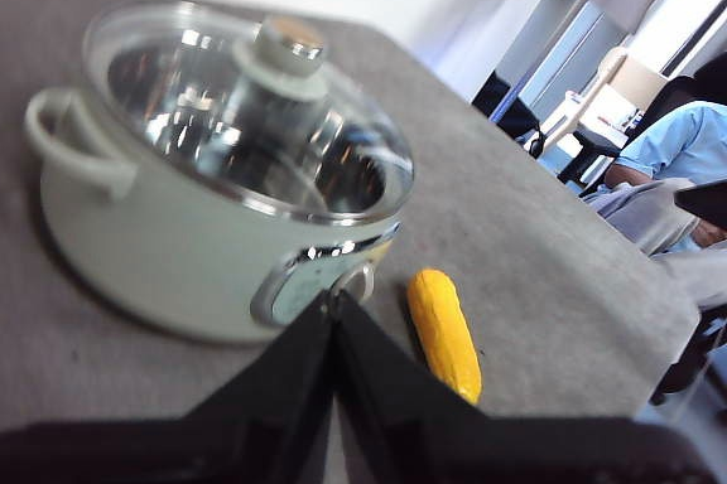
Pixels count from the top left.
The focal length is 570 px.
The pot is roughly 22.3 centimeters across.
Depth comparison of the yellow corn and the pot: the farther is the yellow corn.
